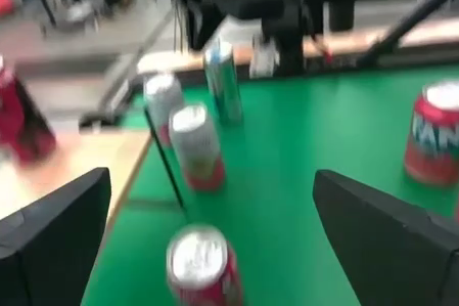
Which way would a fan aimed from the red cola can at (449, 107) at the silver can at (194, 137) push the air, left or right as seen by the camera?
left
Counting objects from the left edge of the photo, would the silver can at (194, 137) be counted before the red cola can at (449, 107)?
yes
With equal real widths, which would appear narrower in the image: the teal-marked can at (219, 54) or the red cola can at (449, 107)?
the teal-marked can
